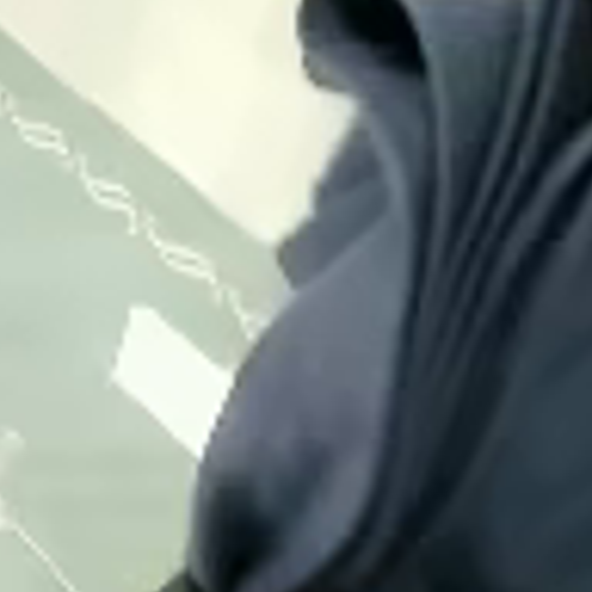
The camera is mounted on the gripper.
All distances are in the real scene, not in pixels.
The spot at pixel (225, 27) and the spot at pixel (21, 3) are 0.097 meters apart.
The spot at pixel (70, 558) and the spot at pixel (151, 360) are 0.082 meters apart.
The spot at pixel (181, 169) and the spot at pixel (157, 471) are 0.088 meters apart.
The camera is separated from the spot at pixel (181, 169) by 0.385 meters.
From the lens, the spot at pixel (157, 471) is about 0.405 meters away.
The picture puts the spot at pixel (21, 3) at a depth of 0.434 meters.
